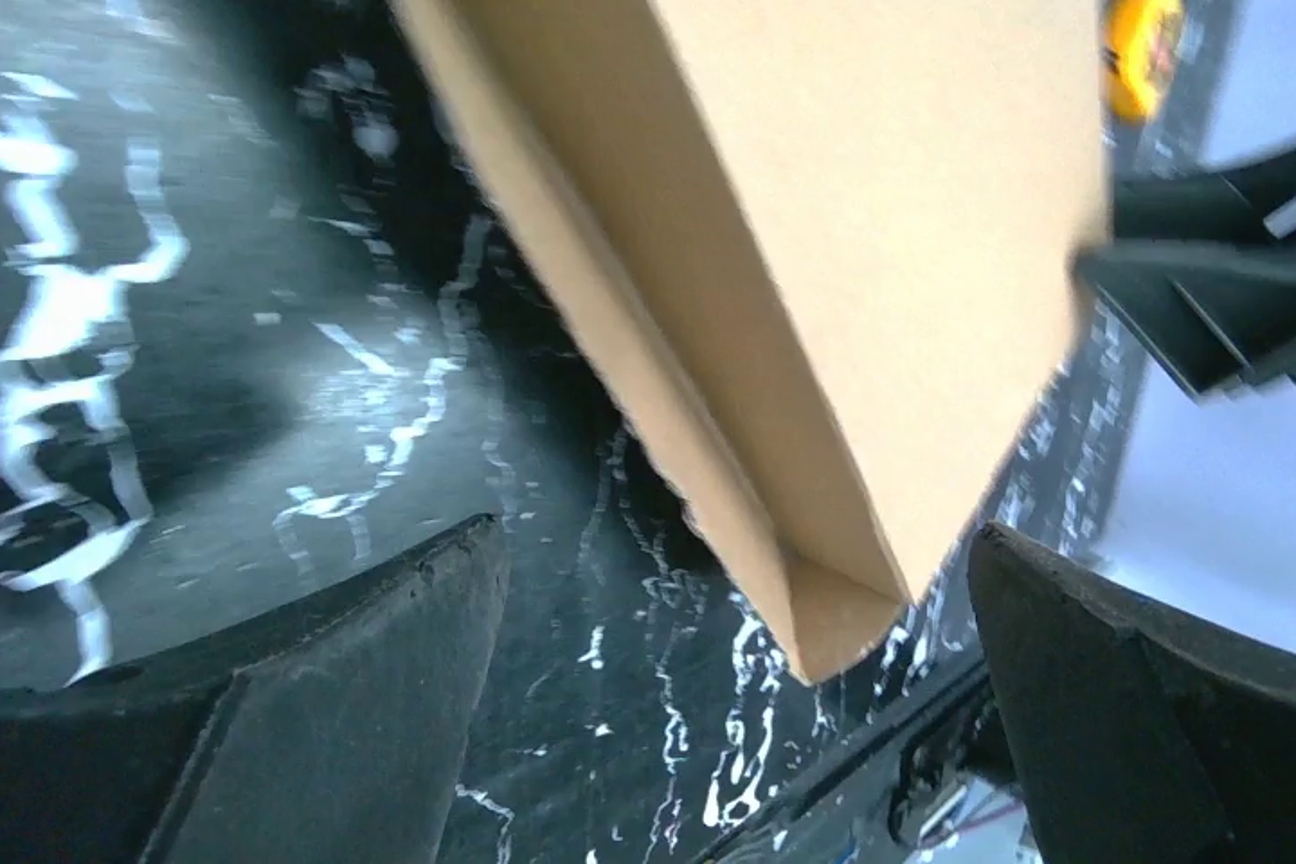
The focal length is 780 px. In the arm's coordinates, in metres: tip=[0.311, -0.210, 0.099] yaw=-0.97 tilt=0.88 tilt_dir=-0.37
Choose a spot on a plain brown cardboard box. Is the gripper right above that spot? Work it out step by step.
Plain brown cardboard box: pixel (796, 175)
Where the gripper would land: (500, 406)
Gap right in the image ≈ 0.049 m
Gap up in the image ≈ 0.060 m
Image right, in the arm's axes = (cos(yaw), sin(yaw)) = (cos(-0.97), sin(-0.97)) = (0.565, -0.825)
Image up, in the arm's axes = (-sin(yaw), cos(yaw)) = (0.825, 0.565)
Move = gap right * image right + gap up * image up = 0.049 * (0.565, -0.825) + 0.060 * (0.825, 0.565) = (0.077, -0.007) m
New position = tip + move = (0.311, -0.210) + (0.077, -0.007) = (0.388, -0.217) m
Length of the move = sqrt(0.077^2 + (-0.007)^2) = 0.077 m
Lined up (within 0.02 m)? 0.077 >= 0.02, so no
